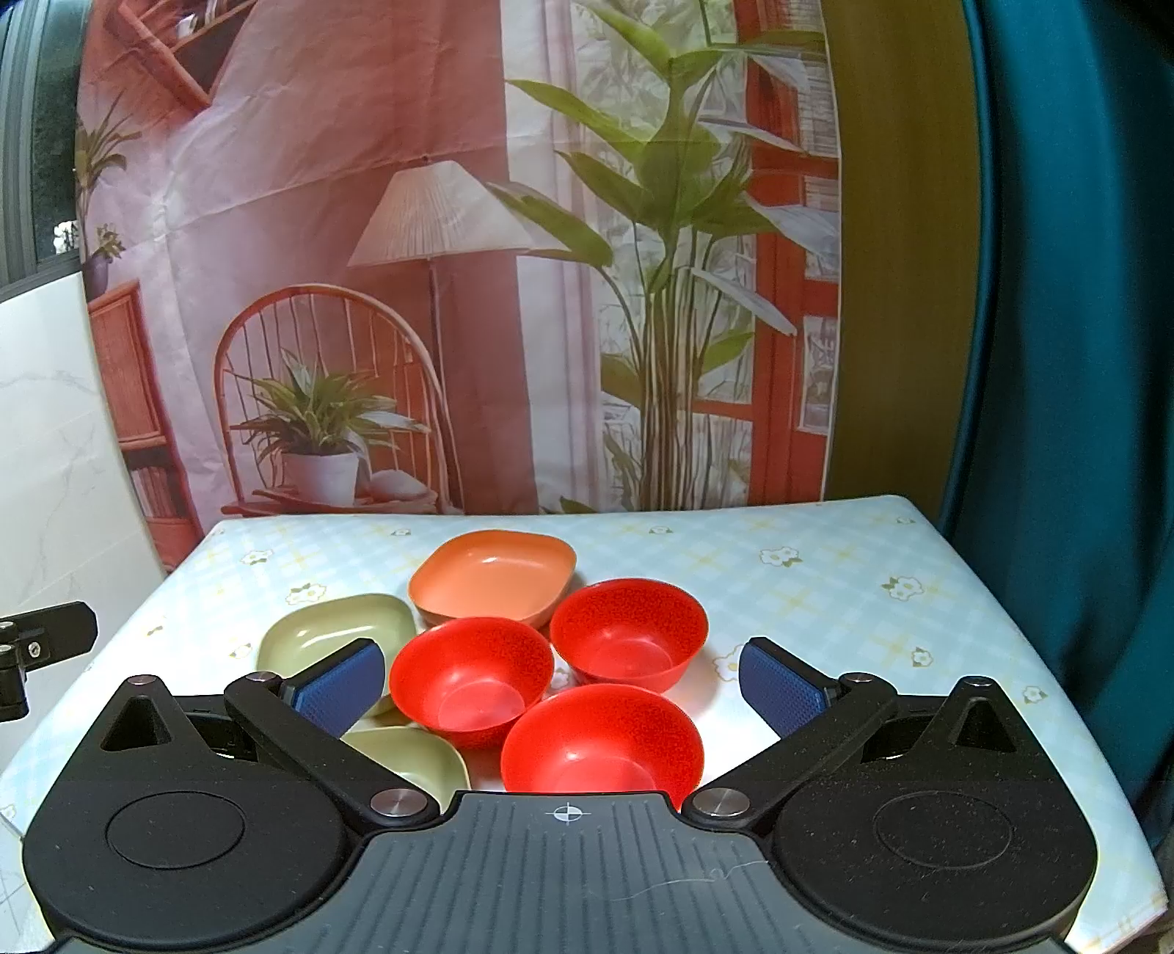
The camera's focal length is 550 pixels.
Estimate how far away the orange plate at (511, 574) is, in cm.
52.5
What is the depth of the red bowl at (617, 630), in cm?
40.7
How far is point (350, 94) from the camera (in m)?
0.503
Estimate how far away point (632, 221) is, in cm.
56.0
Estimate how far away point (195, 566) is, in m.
0.610
